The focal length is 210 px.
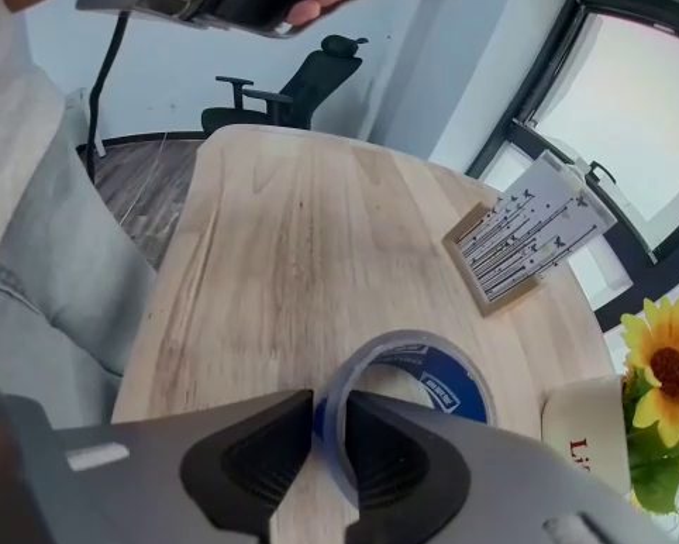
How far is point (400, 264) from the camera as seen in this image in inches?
7.68

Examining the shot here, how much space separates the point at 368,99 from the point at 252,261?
1.672 meters

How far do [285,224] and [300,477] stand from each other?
7.41 inches

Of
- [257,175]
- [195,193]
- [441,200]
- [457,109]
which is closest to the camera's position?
[195,193]

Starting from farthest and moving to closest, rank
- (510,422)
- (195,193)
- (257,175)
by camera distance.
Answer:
(257,175), (195,193), (510,422)

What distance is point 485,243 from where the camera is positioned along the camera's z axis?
0.644 feet

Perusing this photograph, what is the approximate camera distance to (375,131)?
66.81 inches

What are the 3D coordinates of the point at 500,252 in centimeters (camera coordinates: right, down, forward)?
(15.9, -2.1, 18.2)

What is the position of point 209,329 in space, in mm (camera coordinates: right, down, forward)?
(-84, 36, 119)

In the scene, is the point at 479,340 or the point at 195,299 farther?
the point at 479,340

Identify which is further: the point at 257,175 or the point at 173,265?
the point at 257,175

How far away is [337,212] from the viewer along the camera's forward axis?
0.216 metres

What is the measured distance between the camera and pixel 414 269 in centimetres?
19.5

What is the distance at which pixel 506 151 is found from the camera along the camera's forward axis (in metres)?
0.828

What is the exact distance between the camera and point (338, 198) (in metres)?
0.232

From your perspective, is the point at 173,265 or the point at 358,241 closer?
the point at 173,265

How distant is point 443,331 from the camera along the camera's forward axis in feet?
0.531

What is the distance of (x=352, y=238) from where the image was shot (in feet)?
0.651

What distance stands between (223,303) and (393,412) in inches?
4.81

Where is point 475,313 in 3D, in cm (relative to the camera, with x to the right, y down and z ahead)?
(13.2, 3.9, 18.4)

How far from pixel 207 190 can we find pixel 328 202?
13.0 cm

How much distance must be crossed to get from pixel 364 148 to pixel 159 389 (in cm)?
40.6

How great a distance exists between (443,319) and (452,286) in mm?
44
